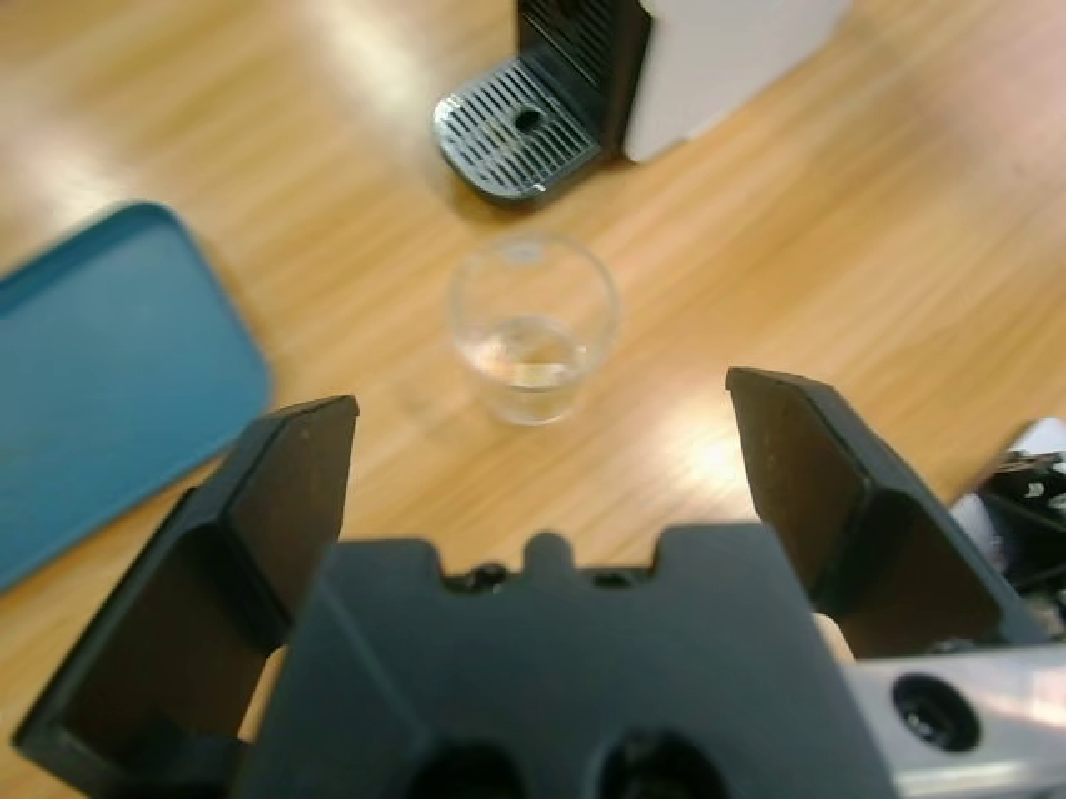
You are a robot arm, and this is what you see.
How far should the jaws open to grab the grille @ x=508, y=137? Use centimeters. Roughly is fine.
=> A grasp on the grille @ x=508, y=137 requires a jaw opening of about 8cm.
